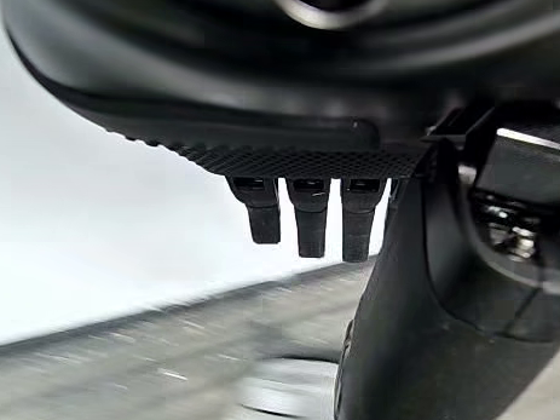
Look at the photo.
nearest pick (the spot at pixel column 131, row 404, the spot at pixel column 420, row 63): spot at pixel column 420, row 63
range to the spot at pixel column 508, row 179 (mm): 59
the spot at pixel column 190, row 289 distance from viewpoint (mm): 624
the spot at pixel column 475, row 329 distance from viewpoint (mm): 64
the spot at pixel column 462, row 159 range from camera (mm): 63
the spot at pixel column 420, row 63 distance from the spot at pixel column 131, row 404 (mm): 663
